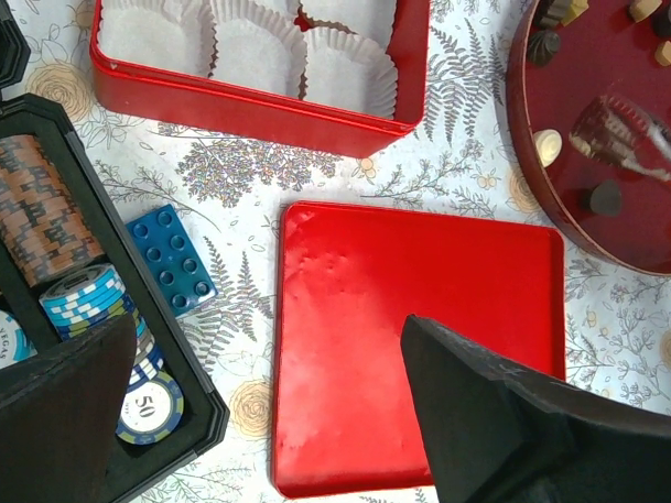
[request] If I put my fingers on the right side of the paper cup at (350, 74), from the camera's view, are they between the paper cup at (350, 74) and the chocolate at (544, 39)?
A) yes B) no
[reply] A
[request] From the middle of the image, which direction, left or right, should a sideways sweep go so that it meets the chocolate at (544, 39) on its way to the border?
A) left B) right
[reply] B
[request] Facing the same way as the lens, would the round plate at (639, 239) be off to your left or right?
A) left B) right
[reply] B
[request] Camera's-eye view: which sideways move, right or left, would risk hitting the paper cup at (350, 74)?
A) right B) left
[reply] A
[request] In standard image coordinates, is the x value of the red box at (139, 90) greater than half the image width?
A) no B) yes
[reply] A
